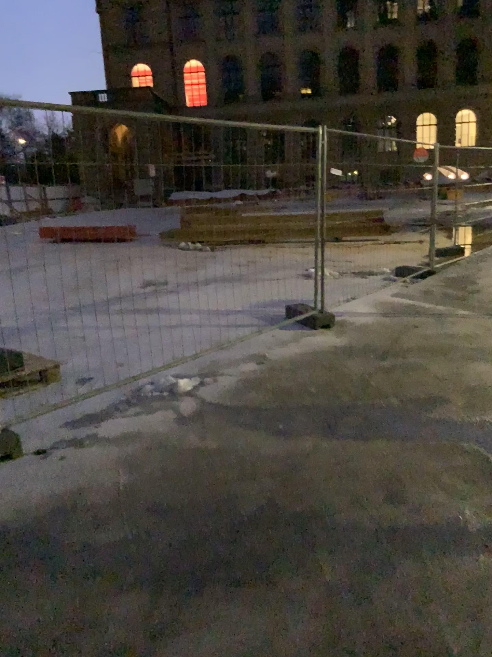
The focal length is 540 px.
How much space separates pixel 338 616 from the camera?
1903 millimetres

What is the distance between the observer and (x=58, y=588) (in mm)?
2080

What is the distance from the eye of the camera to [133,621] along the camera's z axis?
1.91m

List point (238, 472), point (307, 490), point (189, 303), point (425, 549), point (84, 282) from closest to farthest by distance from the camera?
1. point (425, 549)
2. point (307, 490)
3. point (238, 472)
4. point (84, 282)
5. point (189, 303)

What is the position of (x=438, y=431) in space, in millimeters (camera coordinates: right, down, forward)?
(1161, 659, 3273)

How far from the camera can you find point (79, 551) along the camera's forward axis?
7.48ft

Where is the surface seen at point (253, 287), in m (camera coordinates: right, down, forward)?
(0.08, -0.29, 4.69)

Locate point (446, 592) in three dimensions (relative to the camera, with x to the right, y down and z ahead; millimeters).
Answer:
(737, 995, 1999)

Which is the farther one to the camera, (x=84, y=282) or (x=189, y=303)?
(x=189, y=303)

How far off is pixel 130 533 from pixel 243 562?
0.53 m

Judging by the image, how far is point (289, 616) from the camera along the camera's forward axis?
191cm

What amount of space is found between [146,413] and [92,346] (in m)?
0.57

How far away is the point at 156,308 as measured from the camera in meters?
4.00

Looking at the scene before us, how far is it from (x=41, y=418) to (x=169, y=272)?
135cm

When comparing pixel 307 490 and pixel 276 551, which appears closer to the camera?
pixel 276 551

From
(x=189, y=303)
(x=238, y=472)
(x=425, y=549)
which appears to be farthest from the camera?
(x=189, y=303)

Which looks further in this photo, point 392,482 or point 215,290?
point 215,290

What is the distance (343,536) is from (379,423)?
1.18 m

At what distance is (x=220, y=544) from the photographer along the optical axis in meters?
2.31

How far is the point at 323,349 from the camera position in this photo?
15.6ft

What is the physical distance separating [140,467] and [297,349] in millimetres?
2140

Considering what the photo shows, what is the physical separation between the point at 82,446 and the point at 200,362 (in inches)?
57.8

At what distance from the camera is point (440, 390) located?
389 centimetres
